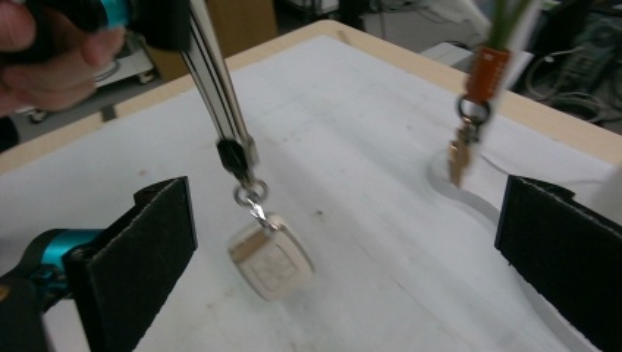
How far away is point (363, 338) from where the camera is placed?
217mm

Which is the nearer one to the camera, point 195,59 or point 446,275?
point 195,59

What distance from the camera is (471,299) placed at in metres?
0.23

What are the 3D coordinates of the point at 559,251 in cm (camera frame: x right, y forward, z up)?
(5.8, 7.3, -1.7)

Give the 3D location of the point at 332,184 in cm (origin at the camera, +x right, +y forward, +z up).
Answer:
(2.2, 31.5, -0.7)

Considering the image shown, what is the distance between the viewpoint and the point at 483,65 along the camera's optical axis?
20.5 cm

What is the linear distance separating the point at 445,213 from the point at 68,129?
484mm

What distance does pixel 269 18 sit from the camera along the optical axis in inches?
67.81

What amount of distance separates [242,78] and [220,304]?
34.2cm

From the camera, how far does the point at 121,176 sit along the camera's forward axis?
0.36 meters

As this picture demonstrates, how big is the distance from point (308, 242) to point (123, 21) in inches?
8.01

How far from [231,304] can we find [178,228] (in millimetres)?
181

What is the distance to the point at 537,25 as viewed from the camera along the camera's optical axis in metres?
1.19

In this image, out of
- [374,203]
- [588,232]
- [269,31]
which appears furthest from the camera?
[269,31]

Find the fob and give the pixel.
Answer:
(272, 264)

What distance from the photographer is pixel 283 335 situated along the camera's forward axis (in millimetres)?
222

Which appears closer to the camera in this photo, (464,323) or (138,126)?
(464,323)

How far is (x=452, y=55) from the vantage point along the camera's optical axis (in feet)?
4.74
